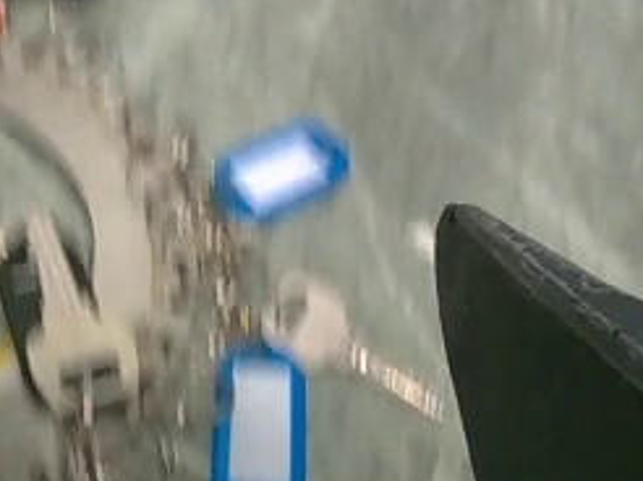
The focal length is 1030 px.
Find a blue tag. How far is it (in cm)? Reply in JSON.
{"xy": [260, 437], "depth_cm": 24.5}
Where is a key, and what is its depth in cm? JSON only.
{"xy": [320, 338], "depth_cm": 26.9}
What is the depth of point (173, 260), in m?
0.27
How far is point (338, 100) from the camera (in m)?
0.32
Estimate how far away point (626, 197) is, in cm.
33.0
